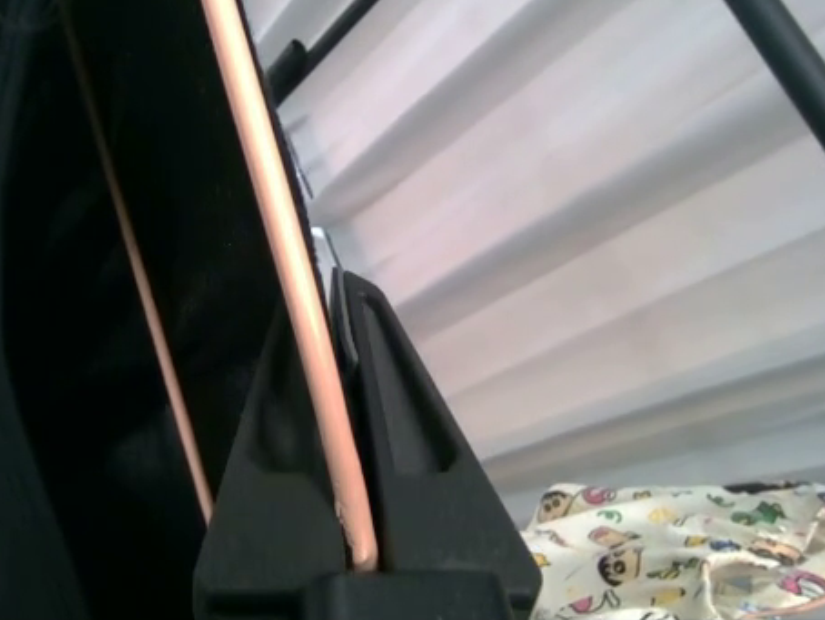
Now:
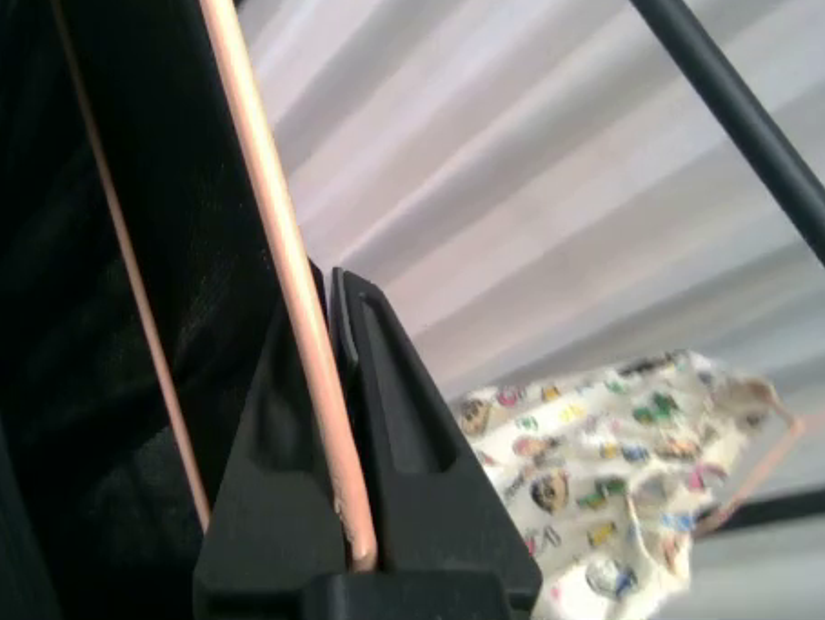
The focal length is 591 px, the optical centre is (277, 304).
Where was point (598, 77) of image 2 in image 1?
[703, 137]
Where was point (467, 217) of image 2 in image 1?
[544, 267]
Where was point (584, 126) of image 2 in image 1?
[681, 187]
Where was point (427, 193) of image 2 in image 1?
[504, 238]
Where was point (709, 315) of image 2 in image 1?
[805, 402]
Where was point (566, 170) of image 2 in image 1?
[656, 230]
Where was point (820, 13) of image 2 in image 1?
out of view
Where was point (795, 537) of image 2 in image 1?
out of view
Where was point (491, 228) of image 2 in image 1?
[568, 281]
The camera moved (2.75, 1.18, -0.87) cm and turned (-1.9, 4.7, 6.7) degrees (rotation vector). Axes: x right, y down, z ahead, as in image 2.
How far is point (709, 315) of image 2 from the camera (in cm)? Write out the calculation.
In image 1: (805, 402)
Lens distortion: too large to triangulate
Estimated depth ≈ 96.1 cm
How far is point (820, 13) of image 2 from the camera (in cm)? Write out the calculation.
In image 1: out of view, so can't triangulate
Estimated depth ≈ 78.9 cm
